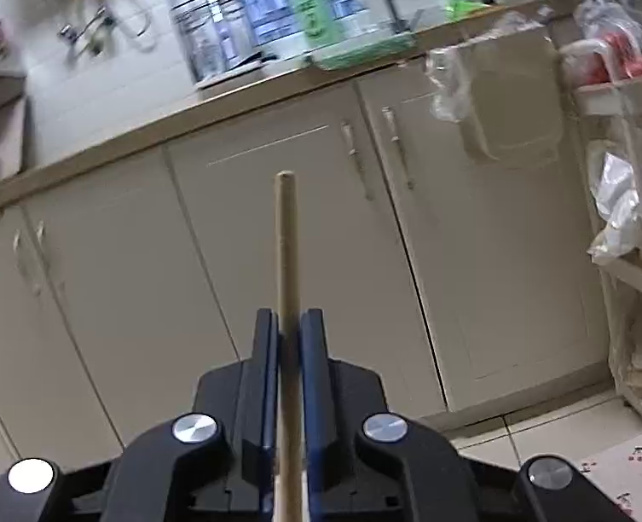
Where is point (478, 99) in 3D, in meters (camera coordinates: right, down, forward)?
(0.234, -0.231, 0.718)

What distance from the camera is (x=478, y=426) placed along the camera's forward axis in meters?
1.012

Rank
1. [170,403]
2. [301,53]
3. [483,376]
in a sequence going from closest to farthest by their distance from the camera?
[483,376] → [170,403] → [301,53]

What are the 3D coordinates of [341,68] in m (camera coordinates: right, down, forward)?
(0.037, -0.321, 0.839)

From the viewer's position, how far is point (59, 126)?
1457mm

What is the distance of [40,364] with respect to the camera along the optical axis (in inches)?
42.68

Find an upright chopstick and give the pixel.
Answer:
(285, 242)

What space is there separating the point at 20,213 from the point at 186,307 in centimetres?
41.6

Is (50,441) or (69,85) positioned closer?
(50,441)

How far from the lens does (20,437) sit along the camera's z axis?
1.169 meters

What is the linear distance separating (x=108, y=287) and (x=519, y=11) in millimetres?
934

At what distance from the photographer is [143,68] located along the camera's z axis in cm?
139.8

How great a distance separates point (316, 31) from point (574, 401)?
1.130 meters

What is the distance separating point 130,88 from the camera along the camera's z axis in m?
1.415

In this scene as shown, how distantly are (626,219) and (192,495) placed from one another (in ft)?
2.418

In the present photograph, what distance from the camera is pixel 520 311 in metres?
0.916

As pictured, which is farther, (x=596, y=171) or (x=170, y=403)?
(x=170, y=403)

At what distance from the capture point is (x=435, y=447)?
0.248 ft
